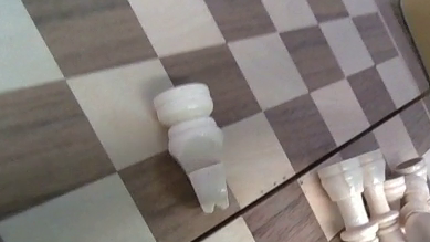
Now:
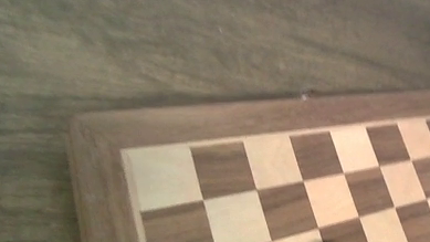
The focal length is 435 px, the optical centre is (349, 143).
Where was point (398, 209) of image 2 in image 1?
[283, 35]
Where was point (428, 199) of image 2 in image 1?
[320, 24]
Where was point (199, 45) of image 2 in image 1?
out of view
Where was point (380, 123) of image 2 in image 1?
out of view
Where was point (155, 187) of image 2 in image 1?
out of view
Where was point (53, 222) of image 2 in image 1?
out of view
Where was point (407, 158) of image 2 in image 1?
out of view
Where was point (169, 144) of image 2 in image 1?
out of view
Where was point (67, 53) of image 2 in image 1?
out of view
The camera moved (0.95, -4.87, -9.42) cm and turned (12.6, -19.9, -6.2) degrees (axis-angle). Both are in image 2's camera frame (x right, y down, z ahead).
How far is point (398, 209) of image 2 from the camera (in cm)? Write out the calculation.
Same point in image 1: (283, 35)
Lens distortion: small
With the camera's turn undone = (283, 35) rotated by (-12.6, 19.9, 6.2) degrees = (442, 135)
Parallax in y = 135 - 209 = -74 px
Pixels from centre = 135 - 143 = -8 px
Depth = (focal length * move down - pixels from centre * move ahead) / parallax = (435 * (-4.87) - (-8) * (-9.42)) / (-74) = (-2118.45 - 75.36) / (-74) = -2193.81 / (-74) = 29.6 cm
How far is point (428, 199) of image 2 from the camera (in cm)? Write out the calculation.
Same point in image 1: (320, 24)
Lens distortion: small
With the camera's turn undone = (320, 24) rotated by (-12.6, 19.9, 6.2) degrees = (481, 126)
Parallax in y = 126 - 199 = -73 px
Pixels from centre = 126 - 143 = -17 px
Depth = (focal length * move down - pixels from centre * move ahead) / parallax = (435 * (-4.87) - (-17) * (-9.42)) / (-73) = (-2118.45 - 160.14) / (-73) = -2278.59 / (-73) = 31.2 cm
